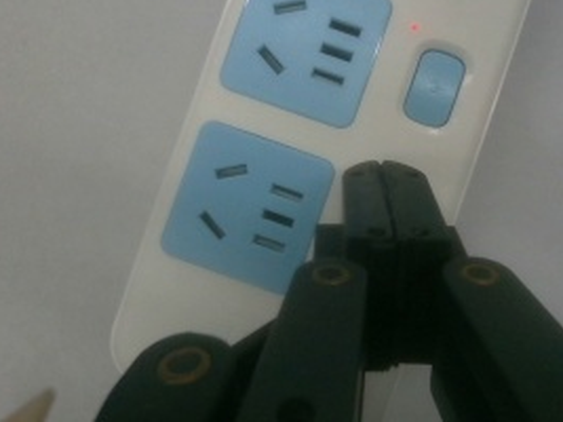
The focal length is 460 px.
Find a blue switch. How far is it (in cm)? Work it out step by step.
Location: (435, 87)
Endpoints: (421, 123), (448, 52)
Size in the image = sqrt((448 - 421)**2 + (123 - 52)**2) = 76 px
Actual size ~ 1.8 cm
Distance from the camera = focal length * actual size / size in the image = 460 * 1.8 / 76 = 10.9 cm
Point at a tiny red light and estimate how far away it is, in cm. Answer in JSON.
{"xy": [416, 26], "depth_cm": 11.0}
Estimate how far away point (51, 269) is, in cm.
13.9
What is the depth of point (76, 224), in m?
0.139
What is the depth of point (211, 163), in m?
0.110
